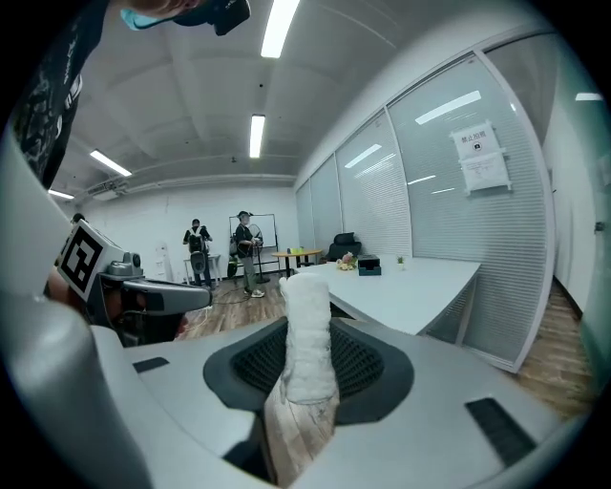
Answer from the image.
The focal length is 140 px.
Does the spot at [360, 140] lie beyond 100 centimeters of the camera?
Yes

